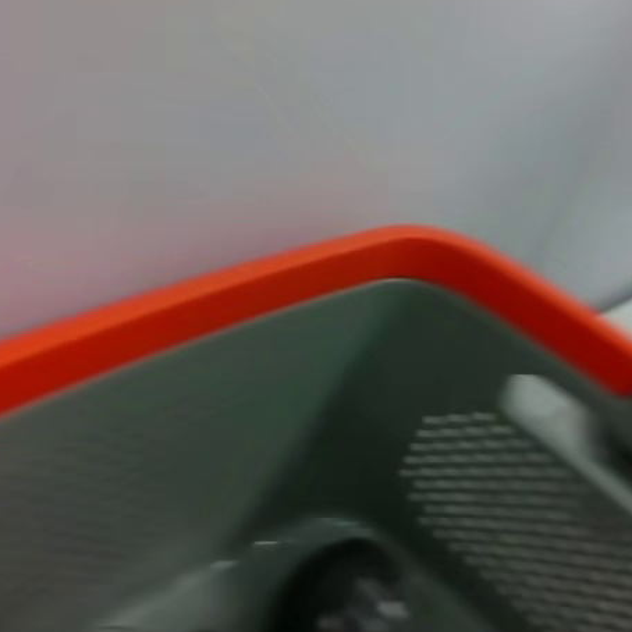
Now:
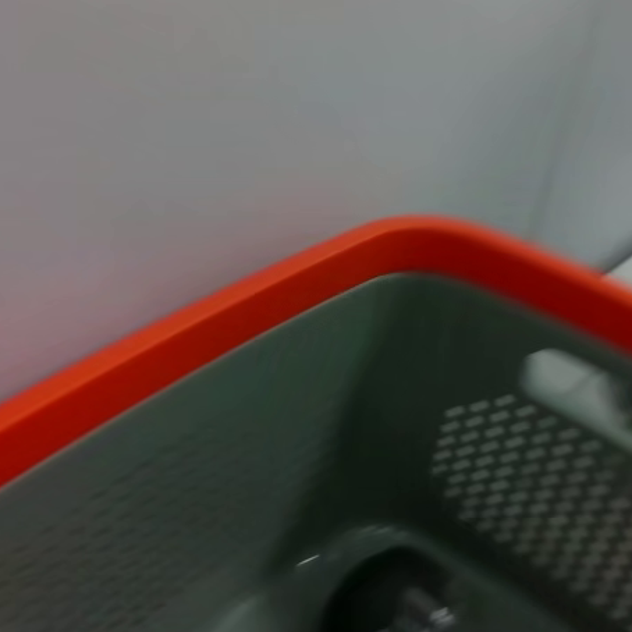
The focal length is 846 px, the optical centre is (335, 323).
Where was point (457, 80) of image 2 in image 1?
[489, 107]
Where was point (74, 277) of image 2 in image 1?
[107, 230]
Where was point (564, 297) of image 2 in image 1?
[556, 328]
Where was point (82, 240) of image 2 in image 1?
[122, 196]
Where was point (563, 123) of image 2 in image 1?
[578, 165]
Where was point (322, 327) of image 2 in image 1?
[325, 318]
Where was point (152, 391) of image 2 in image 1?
[160, 350]
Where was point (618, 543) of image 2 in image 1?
[565, 568]
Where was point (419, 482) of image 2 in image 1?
[387, 482]
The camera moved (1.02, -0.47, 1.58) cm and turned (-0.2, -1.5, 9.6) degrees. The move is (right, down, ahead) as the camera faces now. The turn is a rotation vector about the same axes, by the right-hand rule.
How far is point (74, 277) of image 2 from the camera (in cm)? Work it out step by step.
In image 1: (107, 230)
Lens distortion: small
Corrected for the turn = (107, 230) rotated by (0.2, 1.5, -9.6) degrees = (118, 265)
Parallax in x = 118 - 74 = 44 px
Pixels from centre = 118 - 335 = -217 px
Depth = (focal length × move right - pixels from centre × move ahead) / parallax = (846 × 1.02 - (-217) × 1.58) / 44 = (862.92 - (-342.86)) / 44 = 1205.78 / 44 = 27.4 cm
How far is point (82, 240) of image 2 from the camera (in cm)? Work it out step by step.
In image 1: (122, 196)
Lens distortion: small
Corrected for the turn = (122, 196) rotated by (0.2, 1.5, -9.6) degrees = (127, 229)
Parallax in x = 127 - 82 = 45 px
Pixels from centre = 127 - 335 = -208 px
Depth = (focal length × move right - pixels from centre × move ahead) / parallax = (846 × 1.02 - (-208) × 1.58) / 45 = (862.92 - (-328.64)) / 45 = 1191.56 / 45 = 26.5 cm
